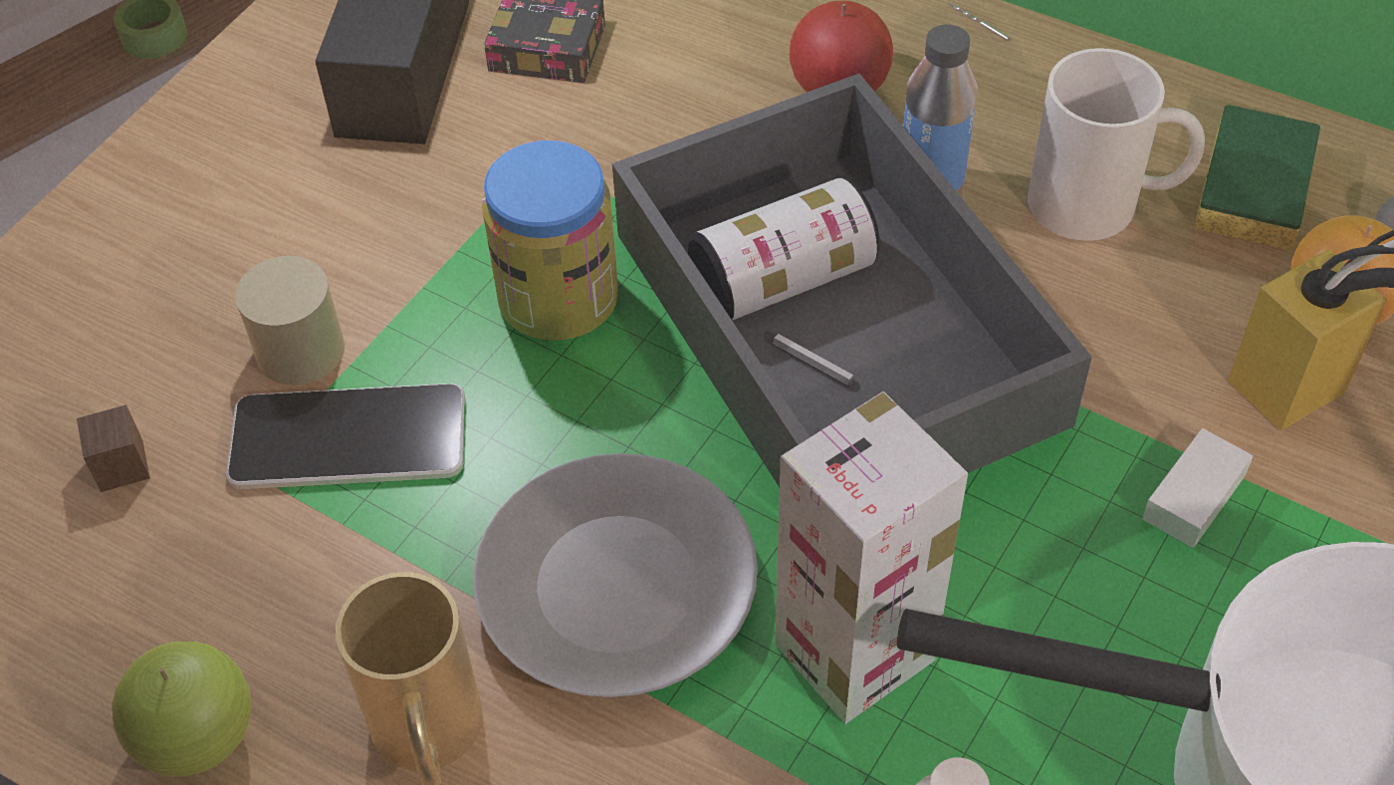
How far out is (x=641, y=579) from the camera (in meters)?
1.113

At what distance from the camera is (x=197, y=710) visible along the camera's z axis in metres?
0.995

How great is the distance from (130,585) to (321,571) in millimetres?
121

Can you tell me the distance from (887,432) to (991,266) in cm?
29.2

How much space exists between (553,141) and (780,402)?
245 mm

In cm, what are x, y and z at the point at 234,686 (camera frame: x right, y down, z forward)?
(-26.7, 17.0, 101.6)

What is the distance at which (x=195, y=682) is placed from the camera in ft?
3.283

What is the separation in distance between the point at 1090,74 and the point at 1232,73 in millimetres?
261

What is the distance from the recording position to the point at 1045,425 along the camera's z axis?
116.3 centimetres

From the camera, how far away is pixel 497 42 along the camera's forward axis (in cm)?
138.7

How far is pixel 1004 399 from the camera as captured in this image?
111.2 centimetres

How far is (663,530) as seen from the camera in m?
1.135

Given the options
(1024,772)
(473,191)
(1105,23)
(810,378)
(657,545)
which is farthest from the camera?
(1105,23)

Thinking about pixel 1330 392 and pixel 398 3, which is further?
pixel 398 3

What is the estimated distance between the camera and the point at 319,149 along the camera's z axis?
136.0 cm

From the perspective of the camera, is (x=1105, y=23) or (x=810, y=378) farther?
(x=1105, y=23)

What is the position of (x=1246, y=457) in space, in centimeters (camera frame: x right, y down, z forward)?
(35.5, 4.2, 113.7)
